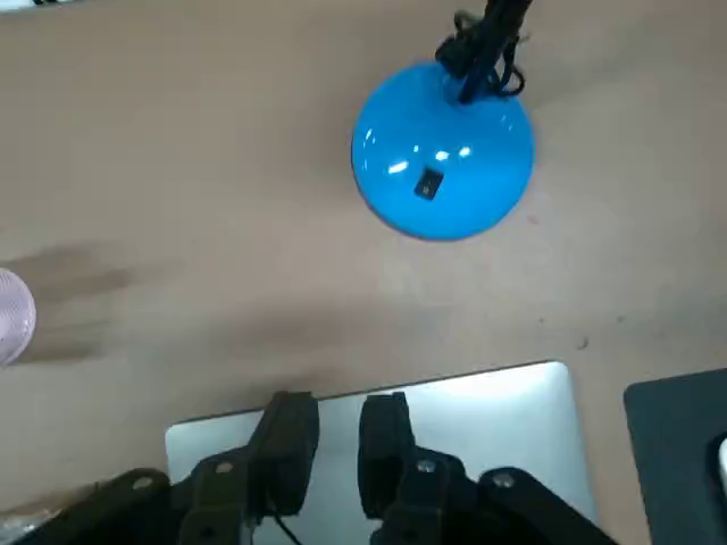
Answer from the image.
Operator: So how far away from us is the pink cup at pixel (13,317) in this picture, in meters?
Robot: 0.322 meters.
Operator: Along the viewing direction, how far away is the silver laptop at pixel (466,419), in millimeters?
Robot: 326 millimeters.
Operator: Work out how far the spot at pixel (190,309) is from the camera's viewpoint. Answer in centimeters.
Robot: 33.8 centimeters.
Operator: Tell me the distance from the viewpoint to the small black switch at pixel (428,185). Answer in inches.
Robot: 12.1 inches.
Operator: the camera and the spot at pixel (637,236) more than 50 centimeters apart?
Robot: No.
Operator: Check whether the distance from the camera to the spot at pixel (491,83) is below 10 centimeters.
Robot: No.
